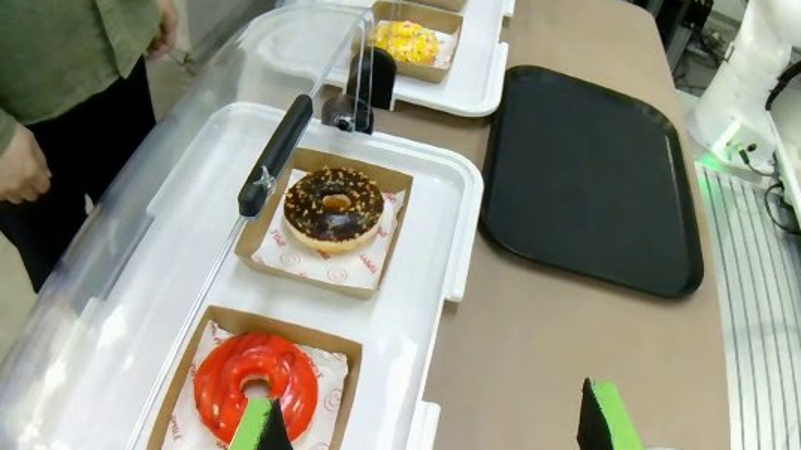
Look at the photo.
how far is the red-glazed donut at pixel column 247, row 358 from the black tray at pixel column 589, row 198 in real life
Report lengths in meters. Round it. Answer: approx 0.42 m
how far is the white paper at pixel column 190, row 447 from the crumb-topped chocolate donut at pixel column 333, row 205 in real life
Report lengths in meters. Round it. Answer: approx 0.25 m
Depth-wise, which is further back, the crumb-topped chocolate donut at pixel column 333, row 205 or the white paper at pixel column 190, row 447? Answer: Looks like the crumb-topped chocolate donut.
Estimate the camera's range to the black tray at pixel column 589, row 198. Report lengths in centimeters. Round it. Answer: I'd estimate 59 cm.
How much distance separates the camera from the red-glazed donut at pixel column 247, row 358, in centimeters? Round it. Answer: The red-glazed donut at pixel column 247, row 358 sits about 39 cm away.
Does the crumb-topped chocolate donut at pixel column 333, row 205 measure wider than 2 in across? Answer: Yes.
